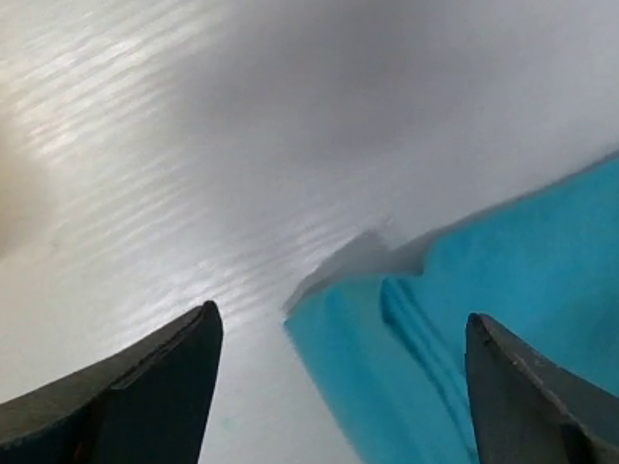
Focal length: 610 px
nearer the camera, point (209, 47) or point (342, 309) = point (209, 47)
measured depth of point (86, 22) = 0.195 meters
estimated depth of point (293, 181) = 0.218 meters
measured depth of point (399, 433) = 0.256 meters
point (262, 178) z-depth = 0.217 meters
